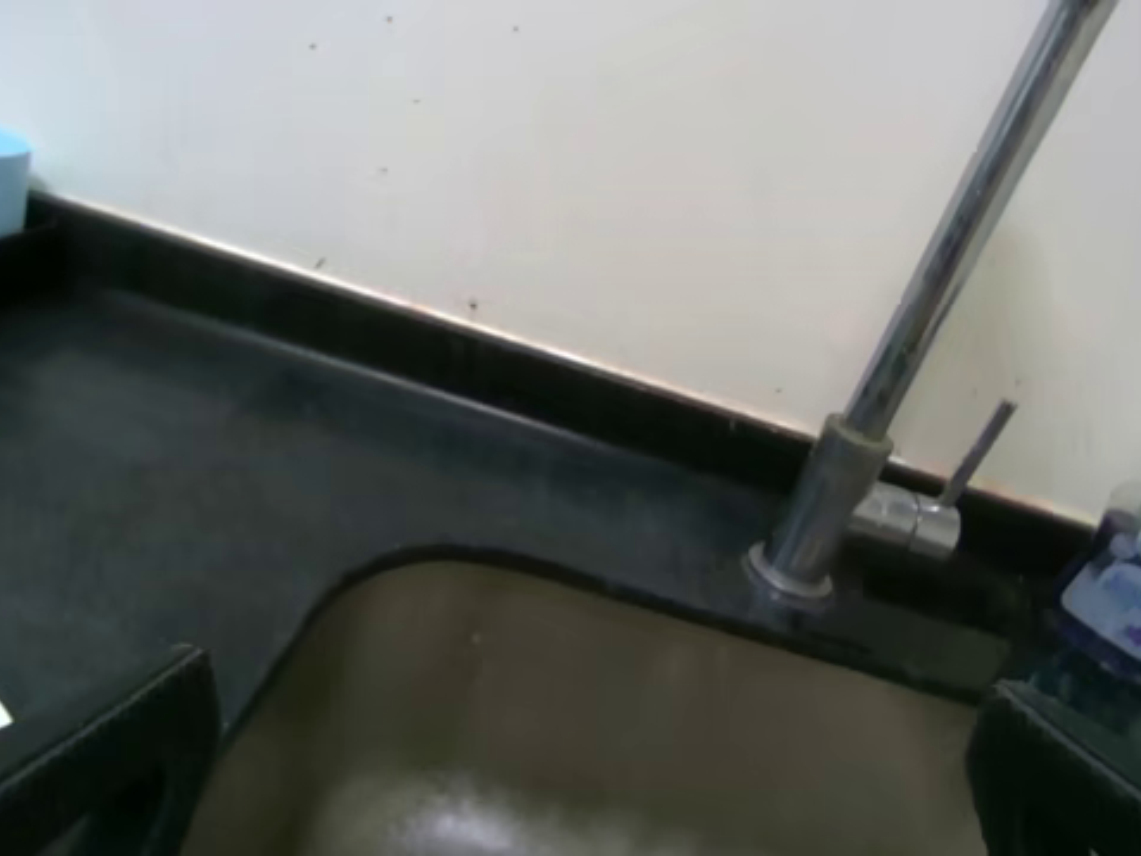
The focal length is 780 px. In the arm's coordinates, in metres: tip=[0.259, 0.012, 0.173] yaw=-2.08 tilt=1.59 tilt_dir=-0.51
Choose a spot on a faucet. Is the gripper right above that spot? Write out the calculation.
Faucet: pixel (847, 502)
Spot straight below the gripper: below the picture
Error right in the picture ~ 0.160 m
Error up in the picture ~ 0.276 m
Picture right, in the arm's axes = (cos(yaw), sin(yaw)) = (cos(-2.08), sin(-2.08)) = (-0.487, -0.873)
Picture up, in the arm's axes = (-sin(yaw), cos(yaw)) = (0.873, -0.487)
Move = error right * picture right + error up * picture up = 0.160 * (-0.487, -0.873) + 0.276 * (0.873, -0.487) = (0.163, -0.274) m
New position = tip + move = (0.259, 0.012) + (0.163, -0.274) = (0.422, -0.262) m
Length of the move = sqrt(0.163**2 + (-0.274)**2) = 0.319 m
Lined up (within 0.02 m)? 0.319 >= 0.02, so no
